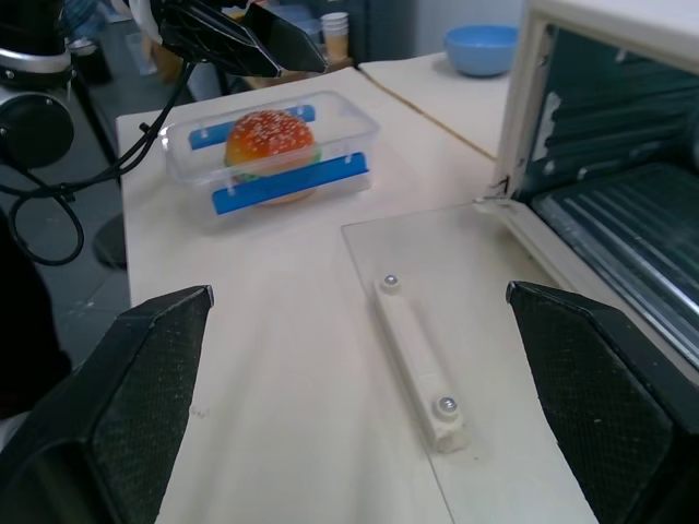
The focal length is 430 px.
**Does the surface at column 455, row 350 sit beyond the 20 inches mark from the camera? True or false?**
False.

**Say the depth of the surface at column 533, row 318. (Unit: inches)**
3.6 inches.

**What is the depth value of the surface at column 48, row 78? (Unit: inches)**
13.2 inches.

**How far does the surface at column 246, row 234 lie from the point of view of this shot? (Unit: inches)**
15.7 inches.

**Estimate the distance from the camera to the surface at column 643, row 416. (Unit: inches)**
2.4 inches.

